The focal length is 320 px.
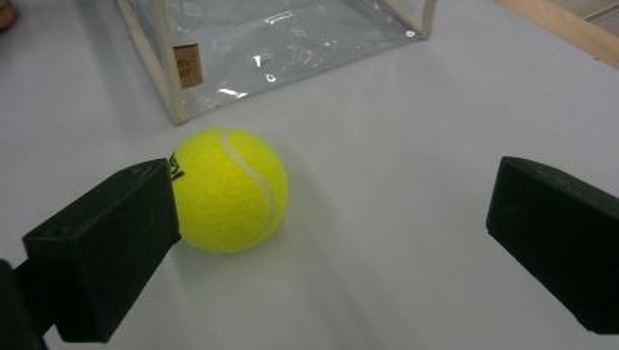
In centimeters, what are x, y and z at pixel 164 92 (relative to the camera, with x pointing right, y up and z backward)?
(-11.3, 6.4, -24.7)

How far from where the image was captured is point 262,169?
15.6 centimetres

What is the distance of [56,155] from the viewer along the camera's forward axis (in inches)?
8.87

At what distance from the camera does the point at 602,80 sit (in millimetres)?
279

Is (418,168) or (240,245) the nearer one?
(240,245)

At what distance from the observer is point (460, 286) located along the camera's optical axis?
0.593 ft

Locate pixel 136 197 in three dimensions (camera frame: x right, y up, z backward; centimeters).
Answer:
(-3.8, -0.5, -7.1)

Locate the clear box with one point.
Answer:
(168, 66)

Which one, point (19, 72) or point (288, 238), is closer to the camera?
point (288, 238)

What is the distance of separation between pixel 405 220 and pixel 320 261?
6.1 cm

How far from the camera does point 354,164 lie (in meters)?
0.227

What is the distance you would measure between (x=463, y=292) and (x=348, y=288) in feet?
0.215

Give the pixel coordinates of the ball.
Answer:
[227, 190]

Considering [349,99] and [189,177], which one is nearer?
[189,177]

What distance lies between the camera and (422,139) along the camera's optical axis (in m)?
0.240

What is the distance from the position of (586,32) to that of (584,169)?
8.27 inches

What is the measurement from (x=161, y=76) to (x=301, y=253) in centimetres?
18.5

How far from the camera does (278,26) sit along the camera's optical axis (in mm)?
316

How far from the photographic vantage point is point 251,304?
0.569ft
